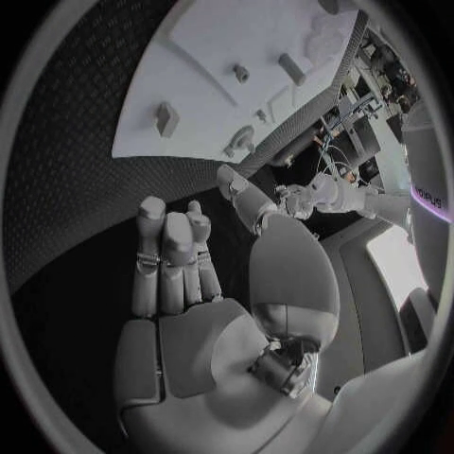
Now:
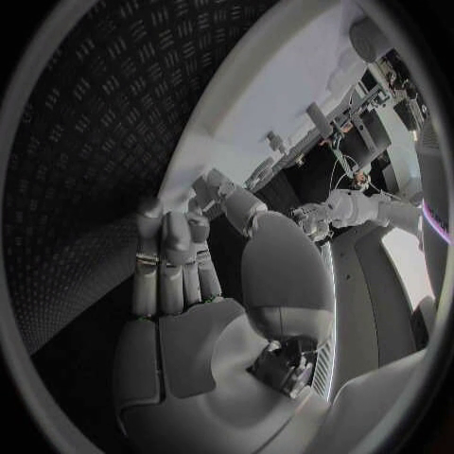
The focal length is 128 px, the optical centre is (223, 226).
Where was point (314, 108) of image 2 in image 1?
[288, 60]
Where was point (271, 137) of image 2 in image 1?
[238, 70]
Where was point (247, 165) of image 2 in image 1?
[222, 121]
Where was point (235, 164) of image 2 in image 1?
[206, 107]
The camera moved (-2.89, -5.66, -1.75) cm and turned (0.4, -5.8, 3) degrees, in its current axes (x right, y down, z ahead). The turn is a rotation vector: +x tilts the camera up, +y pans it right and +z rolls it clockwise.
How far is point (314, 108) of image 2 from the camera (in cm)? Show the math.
Same point in image 1: (288, 60)
Lens distortion: too large to triangulate
Depth by eye ≈ 10.1 cm
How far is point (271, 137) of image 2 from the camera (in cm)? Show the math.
Same point in image 1: (238, 70)
Lens distortion: too large to triangulate
Depth by eye ≈ 10.7 cm
